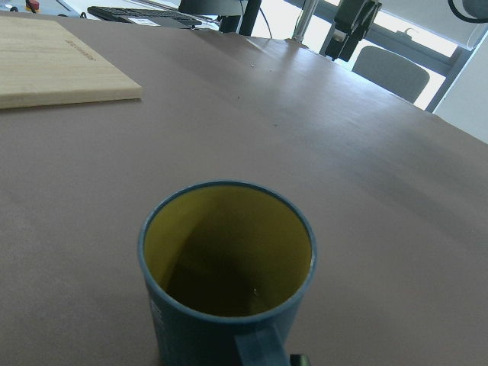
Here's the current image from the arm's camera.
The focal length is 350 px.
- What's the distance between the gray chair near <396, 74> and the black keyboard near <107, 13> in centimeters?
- Around 176.2 centimeters, point to point.
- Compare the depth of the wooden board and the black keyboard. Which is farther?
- The black keyboard is the more distant one.
